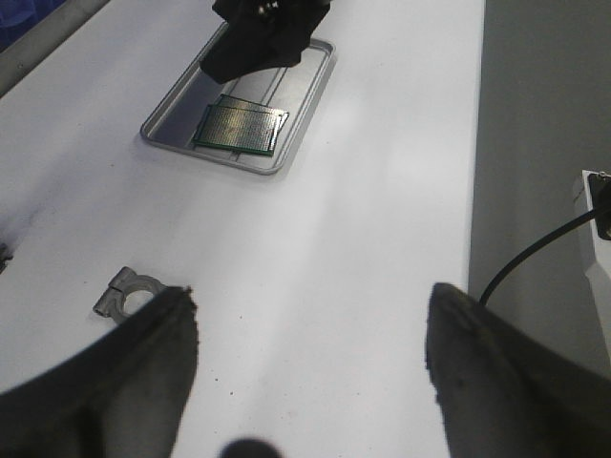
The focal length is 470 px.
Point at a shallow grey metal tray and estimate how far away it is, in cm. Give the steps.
Location: (291, 90)
Opposite edges: (180, 78), (313, 113)
Span in pixels = √((313 − 180)² + (113 − 78)²) = 138 px
Physical span ≈ 15.2 cm
Distance = focal length × physical span / span in pixels = 470 × 15.2 / 138 = 51.8 cm
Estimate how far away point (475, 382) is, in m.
0.09
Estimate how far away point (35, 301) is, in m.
0.35
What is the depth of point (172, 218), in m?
0.41
